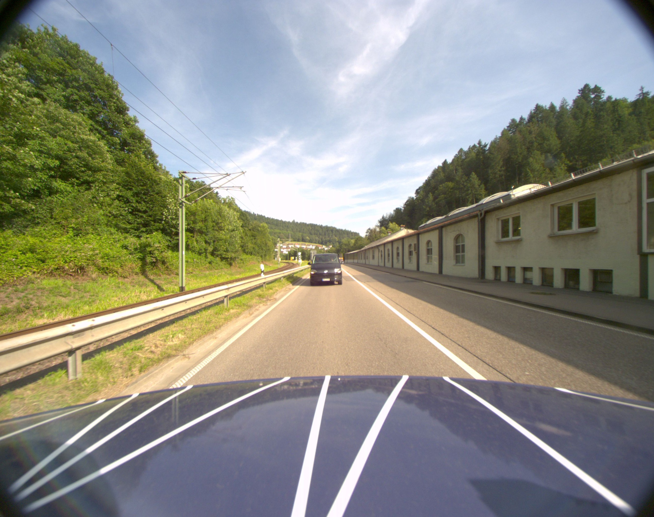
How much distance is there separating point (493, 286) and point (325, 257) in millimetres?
8918

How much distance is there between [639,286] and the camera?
6789 millimetres

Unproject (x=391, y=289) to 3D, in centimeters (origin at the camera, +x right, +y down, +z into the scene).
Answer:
(326, 146, 1190)

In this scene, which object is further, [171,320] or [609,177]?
[609,177]

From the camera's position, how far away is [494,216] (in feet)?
41.7

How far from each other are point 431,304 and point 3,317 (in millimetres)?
15314

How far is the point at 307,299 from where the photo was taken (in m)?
9.78

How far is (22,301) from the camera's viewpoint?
9.35 m

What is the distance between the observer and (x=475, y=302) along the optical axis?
8.13 m

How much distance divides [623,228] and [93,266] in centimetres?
2557

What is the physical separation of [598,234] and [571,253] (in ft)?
3.44

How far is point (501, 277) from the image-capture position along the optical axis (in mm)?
13356

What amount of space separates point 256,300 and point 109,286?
11.8m

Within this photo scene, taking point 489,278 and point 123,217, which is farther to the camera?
point 123,217

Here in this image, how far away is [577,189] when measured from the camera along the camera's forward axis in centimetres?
844

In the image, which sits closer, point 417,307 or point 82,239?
point 417,307

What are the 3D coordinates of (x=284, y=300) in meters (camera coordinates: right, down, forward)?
(-1.85, 1.65, 9.73)

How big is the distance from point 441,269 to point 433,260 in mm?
1885

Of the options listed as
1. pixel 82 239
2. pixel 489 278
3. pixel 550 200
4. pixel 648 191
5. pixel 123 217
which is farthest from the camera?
pixel 123 217

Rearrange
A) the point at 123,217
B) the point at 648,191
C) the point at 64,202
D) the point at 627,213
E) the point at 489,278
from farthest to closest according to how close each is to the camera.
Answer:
1. the point at 123,217
2. the point at 64,202
3. the point at 489,278
4. the point at 627,213
5. the point at 648,191

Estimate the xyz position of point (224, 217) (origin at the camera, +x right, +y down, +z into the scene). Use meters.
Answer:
(-15.97, -6.70, 35.47)

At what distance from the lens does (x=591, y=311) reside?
6.05 metres

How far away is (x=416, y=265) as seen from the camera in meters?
24.5
